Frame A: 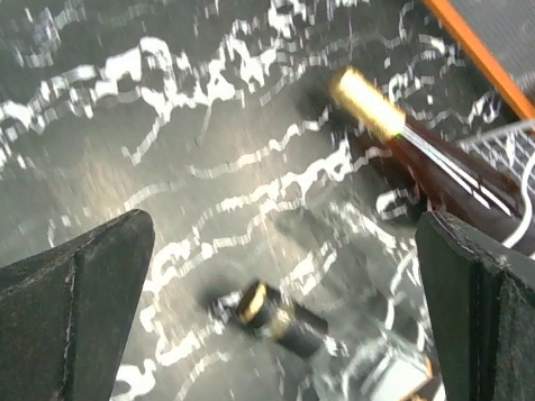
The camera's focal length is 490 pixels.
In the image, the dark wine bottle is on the right.
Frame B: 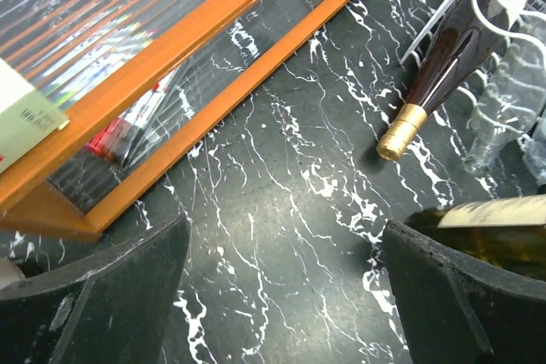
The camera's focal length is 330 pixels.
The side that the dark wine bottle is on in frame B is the right.
